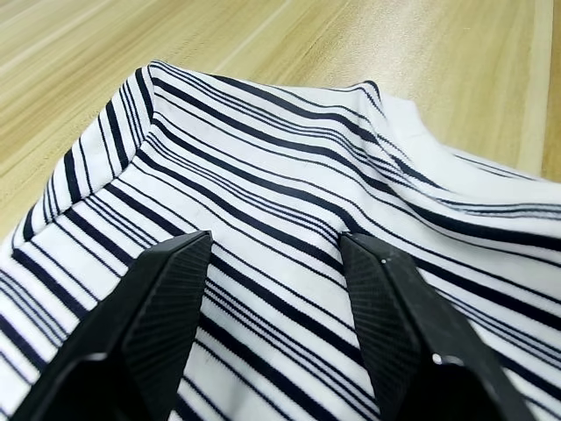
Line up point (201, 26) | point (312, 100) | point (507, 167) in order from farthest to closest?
1. point (201, 26)
2. point (312, 100)
3. point (507, 167)

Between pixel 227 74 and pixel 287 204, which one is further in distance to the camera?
pixel 227 74

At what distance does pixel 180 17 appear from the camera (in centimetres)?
22.7

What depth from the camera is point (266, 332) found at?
8.7cm

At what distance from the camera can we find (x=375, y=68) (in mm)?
154

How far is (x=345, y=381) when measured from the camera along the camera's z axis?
0.255ft

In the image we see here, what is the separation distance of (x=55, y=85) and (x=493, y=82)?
28.5 centimetres

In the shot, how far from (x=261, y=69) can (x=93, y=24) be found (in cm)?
20.1

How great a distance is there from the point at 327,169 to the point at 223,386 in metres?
0.089

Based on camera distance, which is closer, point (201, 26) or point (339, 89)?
point (339, 89)

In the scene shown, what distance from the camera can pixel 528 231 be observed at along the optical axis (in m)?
0.080

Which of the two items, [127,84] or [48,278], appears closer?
[48,278]

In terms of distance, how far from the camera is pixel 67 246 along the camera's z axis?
10.8cm

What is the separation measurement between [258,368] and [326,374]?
0.82 inches

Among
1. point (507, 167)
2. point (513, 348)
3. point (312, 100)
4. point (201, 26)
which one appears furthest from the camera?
point (201, 26)

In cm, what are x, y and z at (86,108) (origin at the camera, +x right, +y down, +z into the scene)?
(-12.3, -7.3, 16.7)

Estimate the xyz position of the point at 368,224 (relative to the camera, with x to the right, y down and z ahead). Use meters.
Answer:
(0.033, 0.000, 0.102)

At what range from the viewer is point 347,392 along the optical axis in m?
0.076

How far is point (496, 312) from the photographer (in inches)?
3.23

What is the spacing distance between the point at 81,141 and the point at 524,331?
199mm

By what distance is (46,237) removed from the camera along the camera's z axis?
11.1 centimetres

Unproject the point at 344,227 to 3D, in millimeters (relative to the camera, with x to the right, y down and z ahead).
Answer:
(24, 1, 101)

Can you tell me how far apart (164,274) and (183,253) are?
0.012 meters
